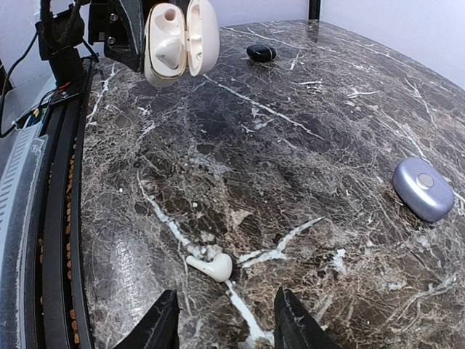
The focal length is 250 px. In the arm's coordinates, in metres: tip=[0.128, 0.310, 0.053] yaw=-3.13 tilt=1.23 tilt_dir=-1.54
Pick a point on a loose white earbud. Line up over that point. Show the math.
Loose white earbud: pixel (212, 267)
Where the gripper would land: (230, 323)
Error right in the image ≈ -0.011 m
Error up in the image ≈ 0.035 m
Image right, in the arm's axes = (cos(yaw), sin(yaw)) = (cos(-3.13), sin(-3.13)) = (-1.000, -0.012)
Image up, in the arm's axes = (-sin(yaw), cos(yaw)) = (0.012, -1.000)
Move = error right × image right + error up × image up = -0.011 × (-1.000, -0.012) + 0.035 × (0.012, -1.000) = (0.011, -0.035) m
Target = tip + move = (0.128, 0.310) + (0.011, -0.035) = (0.139, 0.275) m
Length of the move = √(0.011² + (-0.035)²) = 0.037 m
Lined up to begin with (within 0.02 m)? 0.037 ≥ 0.02, so no
